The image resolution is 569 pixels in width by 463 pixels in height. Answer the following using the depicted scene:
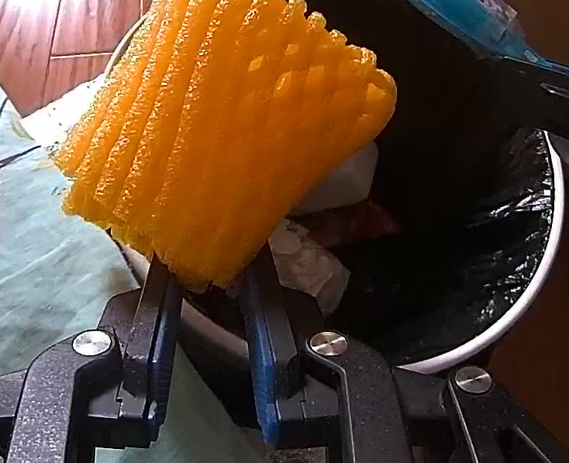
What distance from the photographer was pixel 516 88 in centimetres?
12.7

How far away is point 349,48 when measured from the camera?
10.7cm

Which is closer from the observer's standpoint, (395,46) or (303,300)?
(303,300)

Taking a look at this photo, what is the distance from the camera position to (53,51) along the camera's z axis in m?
0.736

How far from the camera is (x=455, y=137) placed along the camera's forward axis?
0.868 ft

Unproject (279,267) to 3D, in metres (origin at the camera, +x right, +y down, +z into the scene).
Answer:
(-0.003, 0.021, 0.271)

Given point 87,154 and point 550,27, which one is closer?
point 87,154

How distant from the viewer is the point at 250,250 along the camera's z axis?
0.104 meters

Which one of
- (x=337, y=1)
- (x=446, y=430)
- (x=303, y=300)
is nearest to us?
(x=446, y=430)

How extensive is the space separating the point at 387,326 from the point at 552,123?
0.530 ft

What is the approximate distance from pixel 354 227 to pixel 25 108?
61.6 cm

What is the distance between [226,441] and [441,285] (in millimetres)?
147

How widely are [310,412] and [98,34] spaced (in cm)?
85.7

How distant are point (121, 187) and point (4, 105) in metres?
0.110

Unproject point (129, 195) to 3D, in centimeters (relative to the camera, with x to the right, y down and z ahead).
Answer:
(-3.1, -0.7, 9.3)

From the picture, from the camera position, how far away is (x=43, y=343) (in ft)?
0.374

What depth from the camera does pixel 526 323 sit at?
0.707 m

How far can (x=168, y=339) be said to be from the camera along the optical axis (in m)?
0.087

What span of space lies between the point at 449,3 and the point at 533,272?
0.103 m

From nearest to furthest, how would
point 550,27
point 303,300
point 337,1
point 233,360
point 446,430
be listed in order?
point 446,430 < point 303,300 < point 233,360 < point 337,1 < point 550,27

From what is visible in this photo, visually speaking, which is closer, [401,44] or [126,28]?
[401,44]

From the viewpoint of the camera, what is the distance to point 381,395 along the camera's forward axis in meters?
0.075

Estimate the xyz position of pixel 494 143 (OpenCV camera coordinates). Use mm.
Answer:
(112, -41, 233)
